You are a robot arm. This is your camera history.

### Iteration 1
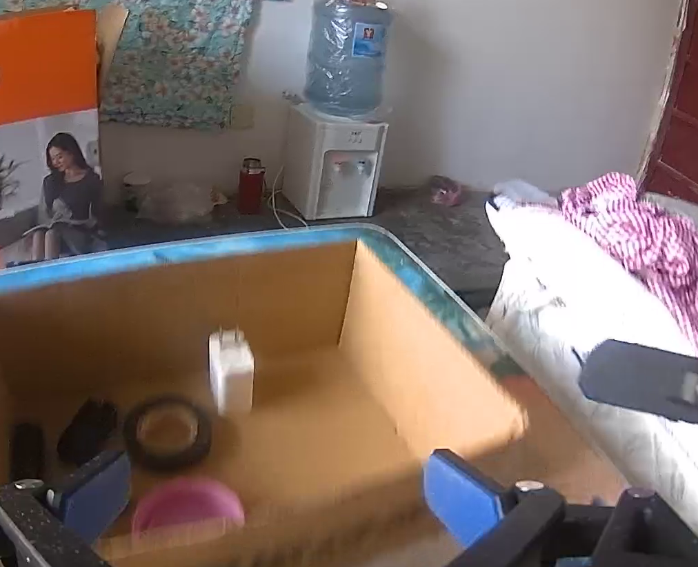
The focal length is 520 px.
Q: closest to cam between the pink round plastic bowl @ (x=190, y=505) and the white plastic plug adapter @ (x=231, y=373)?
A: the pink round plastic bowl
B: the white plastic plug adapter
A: A
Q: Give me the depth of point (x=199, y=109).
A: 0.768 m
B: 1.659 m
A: B
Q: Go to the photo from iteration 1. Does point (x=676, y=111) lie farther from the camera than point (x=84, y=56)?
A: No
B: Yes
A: B

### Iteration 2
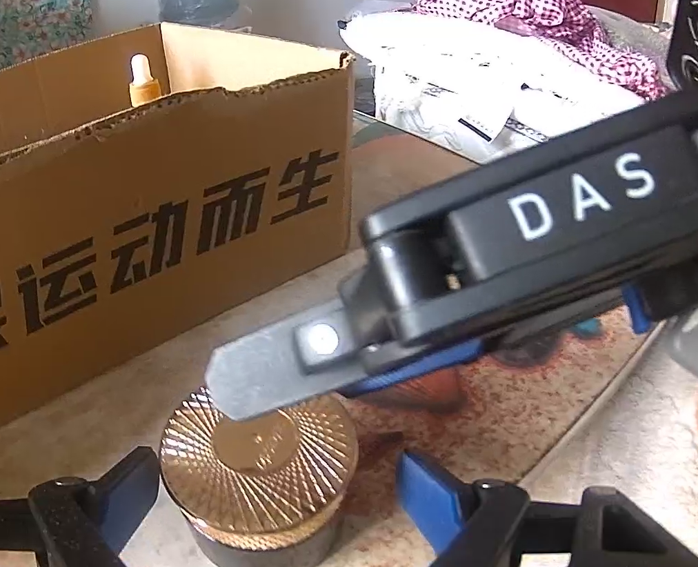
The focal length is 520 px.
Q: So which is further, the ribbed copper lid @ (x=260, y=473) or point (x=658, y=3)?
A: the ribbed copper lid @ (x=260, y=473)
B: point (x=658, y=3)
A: B
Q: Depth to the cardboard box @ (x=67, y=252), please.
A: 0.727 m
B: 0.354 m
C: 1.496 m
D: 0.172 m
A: D

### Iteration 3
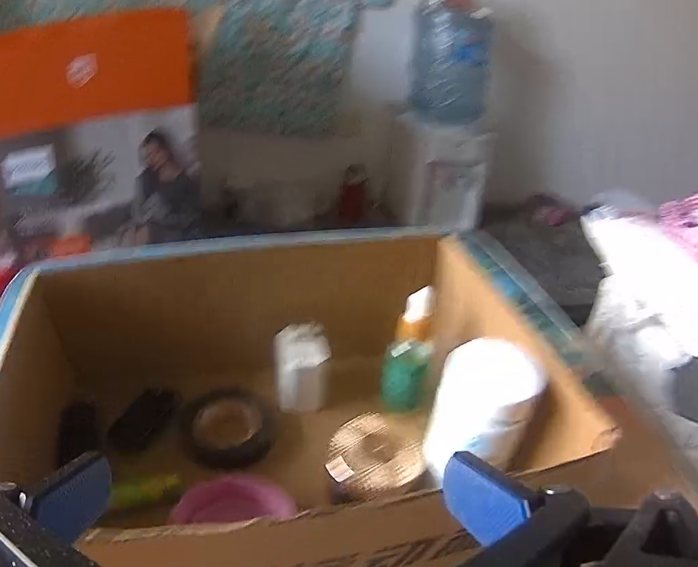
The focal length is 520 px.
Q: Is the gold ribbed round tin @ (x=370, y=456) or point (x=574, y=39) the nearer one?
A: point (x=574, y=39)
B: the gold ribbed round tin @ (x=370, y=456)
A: B
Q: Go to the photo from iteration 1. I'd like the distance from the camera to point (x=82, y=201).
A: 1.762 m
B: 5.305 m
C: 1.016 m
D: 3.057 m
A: C
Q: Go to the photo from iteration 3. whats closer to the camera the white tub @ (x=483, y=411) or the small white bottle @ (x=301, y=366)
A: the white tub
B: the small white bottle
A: A
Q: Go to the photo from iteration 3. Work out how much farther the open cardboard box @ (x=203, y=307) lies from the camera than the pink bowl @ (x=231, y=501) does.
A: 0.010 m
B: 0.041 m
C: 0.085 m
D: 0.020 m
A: C
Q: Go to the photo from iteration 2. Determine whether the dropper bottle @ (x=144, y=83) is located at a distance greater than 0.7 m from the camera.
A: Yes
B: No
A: B
